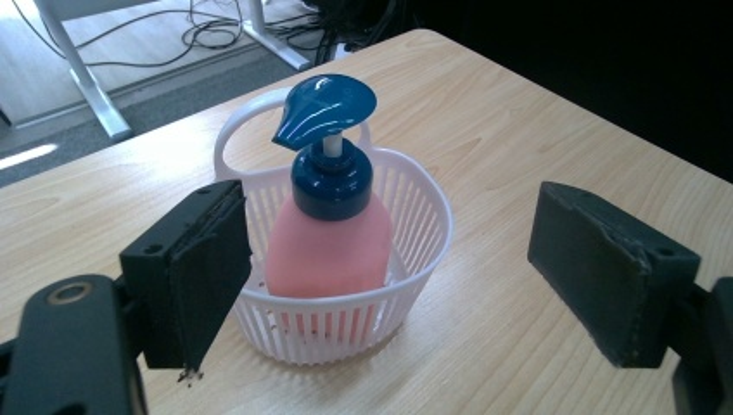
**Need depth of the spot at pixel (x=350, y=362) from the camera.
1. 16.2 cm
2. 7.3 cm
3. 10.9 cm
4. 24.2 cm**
4.

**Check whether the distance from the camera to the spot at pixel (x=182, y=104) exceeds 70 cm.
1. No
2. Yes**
2.

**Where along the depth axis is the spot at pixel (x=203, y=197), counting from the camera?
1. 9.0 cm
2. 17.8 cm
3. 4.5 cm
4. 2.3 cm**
1.

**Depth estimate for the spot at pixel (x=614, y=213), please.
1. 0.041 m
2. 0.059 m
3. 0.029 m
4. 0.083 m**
4.

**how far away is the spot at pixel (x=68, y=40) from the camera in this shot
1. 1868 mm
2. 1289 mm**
2.

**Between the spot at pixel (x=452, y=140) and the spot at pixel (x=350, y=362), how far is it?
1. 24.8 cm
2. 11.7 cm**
1.

